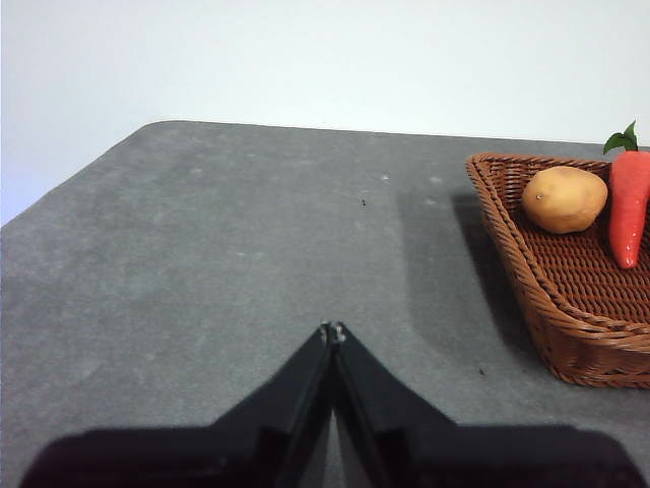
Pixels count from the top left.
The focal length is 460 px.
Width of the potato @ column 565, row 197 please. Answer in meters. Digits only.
0.064
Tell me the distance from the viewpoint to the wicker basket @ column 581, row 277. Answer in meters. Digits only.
0.383
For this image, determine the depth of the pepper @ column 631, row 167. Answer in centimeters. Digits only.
43.8
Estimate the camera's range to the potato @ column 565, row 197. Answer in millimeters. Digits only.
408
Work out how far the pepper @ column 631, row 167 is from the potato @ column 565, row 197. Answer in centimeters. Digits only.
8.9
